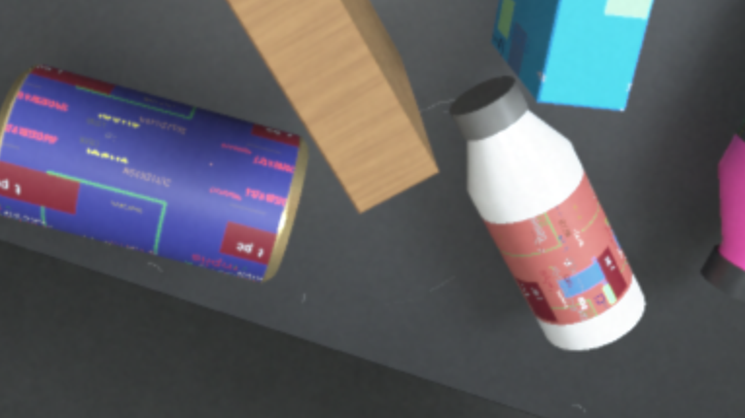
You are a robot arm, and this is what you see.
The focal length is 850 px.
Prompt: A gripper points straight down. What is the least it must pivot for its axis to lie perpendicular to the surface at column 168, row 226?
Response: ~11 deg

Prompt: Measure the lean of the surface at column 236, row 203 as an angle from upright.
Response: ~70 deg

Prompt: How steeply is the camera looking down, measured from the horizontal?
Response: ~66 deg

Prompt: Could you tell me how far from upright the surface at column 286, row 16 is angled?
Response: ~90 deg

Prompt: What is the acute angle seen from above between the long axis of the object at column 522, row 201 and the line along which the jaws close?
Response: ~61 deg

